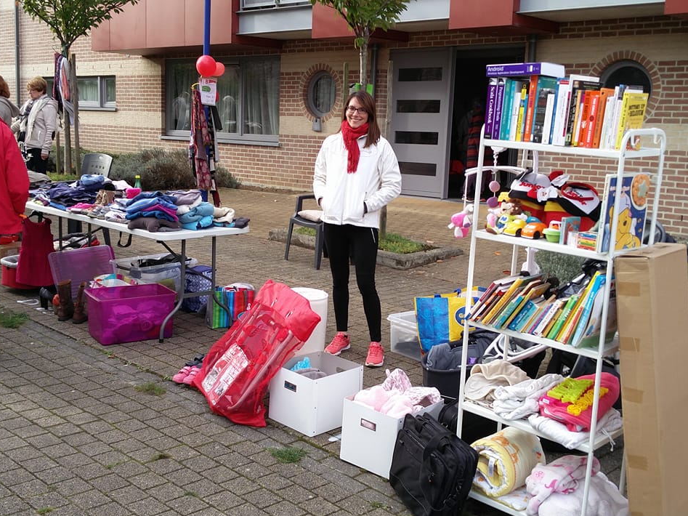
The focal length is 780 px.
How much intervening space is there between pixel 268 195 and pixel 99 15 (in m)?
4.54

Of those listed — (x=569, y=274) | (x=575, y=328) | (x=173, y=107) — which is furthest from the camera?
(x=173, y=107)

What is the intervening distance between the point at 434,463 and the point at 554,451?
3.83 ft

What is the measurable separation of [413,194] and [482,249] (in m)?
4.13

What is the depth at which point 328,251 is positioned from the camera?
5556 mm

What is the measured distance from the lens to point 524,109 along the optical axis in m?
3.53

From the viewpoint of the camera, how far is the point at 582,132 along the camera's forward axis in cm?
335

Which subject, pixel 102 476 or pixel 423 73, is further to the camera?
pixel 423 73

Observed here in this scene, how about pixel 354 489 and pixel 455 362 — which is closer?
pixel 354 489

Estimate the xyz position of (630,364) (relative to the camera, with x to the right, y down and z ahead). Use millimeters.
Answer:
(1145, 424, 3136)

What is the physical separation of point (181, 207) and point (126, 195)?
32.4 inches

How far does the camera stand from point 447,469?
11.5 feet

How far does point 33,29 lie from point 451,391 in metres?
20.0

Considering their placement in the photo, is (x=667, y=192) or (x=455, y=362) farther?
(x=667, y=192)

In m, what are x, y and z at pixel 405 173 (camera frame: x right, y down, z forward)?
(1.11, -1.53, 13.98)

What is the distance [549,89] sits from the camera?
11.3ft

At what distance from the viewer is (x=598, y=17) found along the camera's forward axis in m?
10.7

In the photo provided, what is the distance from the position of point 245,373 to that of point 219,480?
76 centimetres

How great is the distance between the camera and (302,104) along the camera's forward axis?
587 inches

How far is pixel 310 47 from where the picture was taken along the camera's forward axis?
1467 centimetres

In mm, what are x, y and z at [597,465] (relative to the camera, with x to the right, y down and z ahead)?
(1158, 945, 3597)

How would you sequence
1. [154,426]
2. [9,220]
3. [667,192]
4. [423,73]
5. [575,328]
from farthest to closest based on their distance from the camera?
[423,73], [667,192], [9,220], [154,426], [575,328]

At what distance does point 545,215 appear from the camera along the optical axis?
357 centimetres
